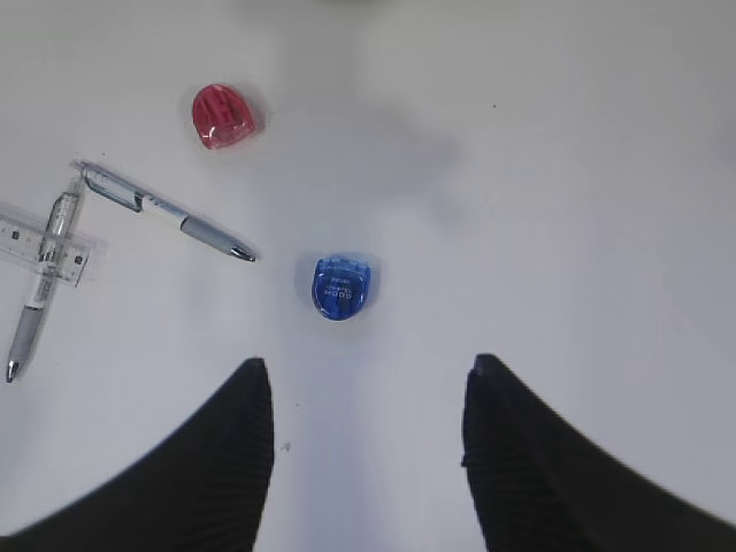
<question>How far does the blue pencil sharpener sit from the gripper fingertips?
[A] 37 centimetres [B] 56 centimetres [C] 25 centimetres</question>
<answer>[C] 25 centimetres</answer>
